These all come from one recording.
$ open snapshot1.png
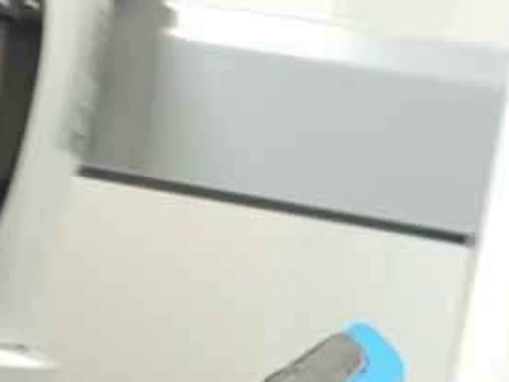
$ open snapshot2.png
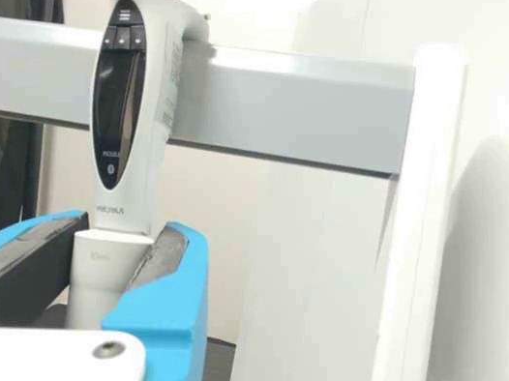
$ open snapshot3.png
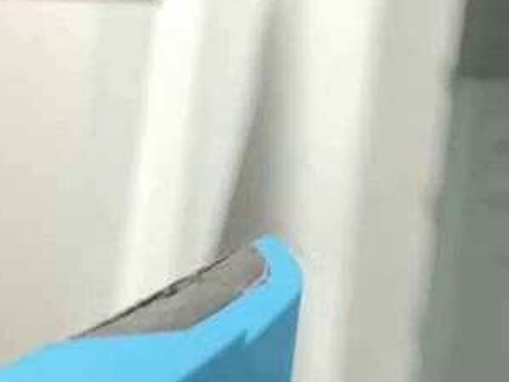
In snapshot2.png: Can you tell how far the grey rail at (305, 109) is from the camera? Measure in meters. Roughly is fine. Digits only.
0.19
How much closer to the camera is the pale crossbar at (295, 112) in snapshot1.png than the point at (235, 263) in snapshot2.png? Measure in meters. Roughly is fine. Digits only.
0.78
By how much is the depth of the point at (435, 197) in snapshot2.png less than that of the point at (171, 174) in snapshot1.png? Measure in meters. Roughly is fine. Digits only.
0.04
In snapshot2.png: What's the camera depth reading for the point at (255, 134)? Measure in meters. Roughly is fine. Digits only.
0.20
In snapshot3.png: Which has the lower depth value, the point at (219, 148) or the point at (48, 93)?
point at (219, 148)
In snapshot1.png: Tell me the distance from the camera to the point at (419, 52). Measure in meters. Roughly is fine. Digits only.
0.21
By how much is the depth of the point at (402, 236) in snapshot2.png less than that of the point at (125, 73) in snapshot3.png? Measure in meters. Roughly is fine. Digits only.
0.29
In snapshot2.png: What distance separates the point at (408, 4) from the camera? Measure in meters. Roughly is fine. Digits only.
0.28
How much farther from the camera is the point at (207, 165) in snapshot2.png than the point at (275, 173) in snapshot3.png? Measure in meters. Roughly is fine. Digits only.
0.70
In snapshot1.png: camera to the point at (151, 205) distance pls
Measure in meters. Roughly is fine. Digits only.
1.04
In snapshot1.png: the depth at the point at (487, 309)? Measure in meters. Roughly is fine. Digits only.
0.19
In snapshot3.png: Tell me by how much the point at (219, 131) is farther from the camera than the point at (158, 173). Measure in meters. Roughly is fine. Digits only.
0.07
